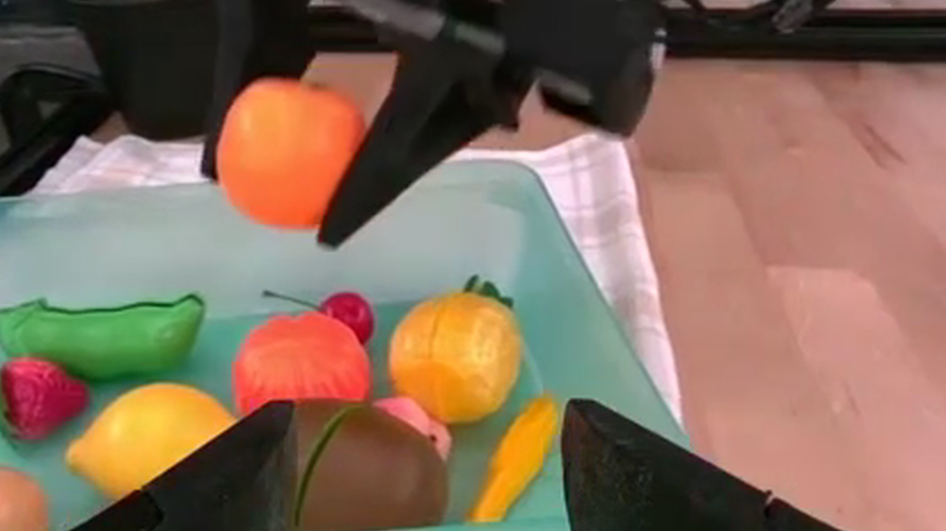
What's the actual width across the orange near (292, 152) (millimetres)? About 43 millimetres
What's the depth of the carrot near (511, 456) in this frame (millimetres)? About 257 millimetres
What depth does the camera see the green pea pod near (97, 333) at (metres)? About 0.300 metres
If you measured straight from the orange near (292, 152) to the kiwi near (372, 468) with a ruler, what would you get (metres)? About 0.104 metres
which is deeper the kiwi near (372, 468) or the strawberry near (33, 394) The strawberry
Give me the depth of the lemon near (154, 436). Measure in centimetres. About 24.0 centimetres
